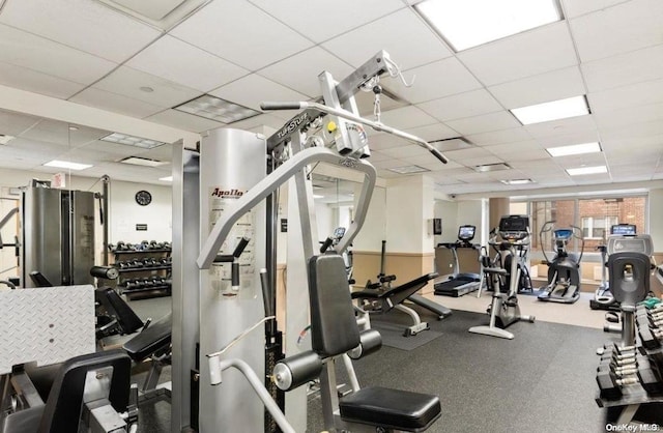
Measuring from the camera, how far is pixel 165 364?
115 inches

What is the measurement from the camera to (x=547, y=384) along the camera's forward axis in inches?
129

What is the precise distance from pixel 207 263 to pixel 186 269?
0.71 m

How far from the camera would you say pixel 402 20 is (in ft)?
7.30

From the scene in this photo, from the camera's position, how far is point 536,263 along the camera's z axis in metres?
10.7

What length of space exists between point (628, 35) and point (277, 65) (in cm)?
238

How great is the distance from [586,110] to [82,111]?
512 centimetres

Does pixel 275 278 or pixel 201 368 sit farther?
pixel 275 278

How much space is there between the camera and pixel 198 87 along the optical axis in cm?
322

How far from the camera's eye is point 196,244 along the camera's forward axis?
238 centimetres

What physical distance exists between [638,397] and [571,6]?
2332 mm

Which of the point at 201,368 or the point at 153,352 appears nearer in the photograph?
the point at 201,368

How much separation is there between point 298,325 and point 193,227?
3.05 ft

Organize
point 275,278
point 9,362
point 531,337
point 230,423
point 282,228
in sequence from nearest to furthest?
1. point 9,362
2. point 230,423
3. point 275,278
4. point 282,228
5. point 531,337

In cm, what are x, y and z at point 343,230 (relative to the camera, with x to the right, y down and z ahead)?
(20, 24, 625)

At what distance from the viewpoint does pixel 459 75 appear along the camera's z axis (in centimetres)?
300

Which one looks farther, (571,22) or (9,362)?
(571,22)

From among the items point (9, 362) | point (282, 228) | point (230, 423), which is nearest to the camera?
point (9, 362)

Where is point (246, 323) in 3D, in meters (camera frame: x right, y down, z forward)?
(-0.52, 0.66, 2.25)

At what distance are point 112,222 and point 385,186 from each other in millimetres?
6023

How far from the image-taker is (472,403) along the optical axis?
293 centimetres

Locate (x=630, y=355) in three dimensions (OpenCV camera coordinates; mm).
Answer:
(2126, 991, 2617)

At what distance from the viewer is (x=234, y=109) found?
381 centimetres
